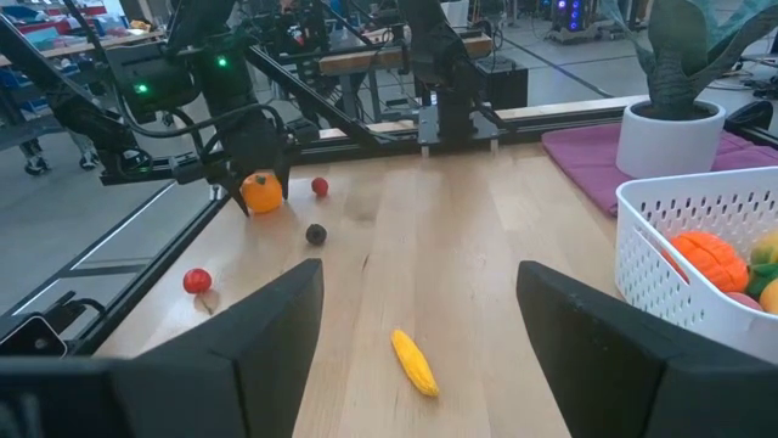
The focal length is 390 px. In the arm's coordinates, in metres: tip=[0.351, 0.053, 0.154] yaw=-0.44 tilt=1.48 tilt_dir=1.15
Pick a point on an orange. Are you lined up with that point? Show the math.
Orange: at (260, 192)
Where the gripper would land if lowered straight down: below the image
Gap right in the image ≈ -0.195 m
Gap up in the image ≈ 0.384 m
Image right, in the arm's axes = (cos(yaw), sin(yaw)) = (cos(-0.44), sin(-0.44)) = (0.905, -0.426)
Image up, in the arm's axes = (-sin(yaw), cos(yaw)) = (0.426, 0.905)
Move = gap right · image right + gap up · image up = -0.195 · (0.905, -0.426) + 0.384 · (0.426, 0.905) = (-0.013, 0.431) m
New position = tip + move = (0.351, 0.053) + (-0.013, 0.431) = (0.338, 0.484) m
Length of the move = √((-0.013)² + 0.431²) = 0.431 m
Lined up (within 0.02 m)? 0.431 ≥ 0.02, so no
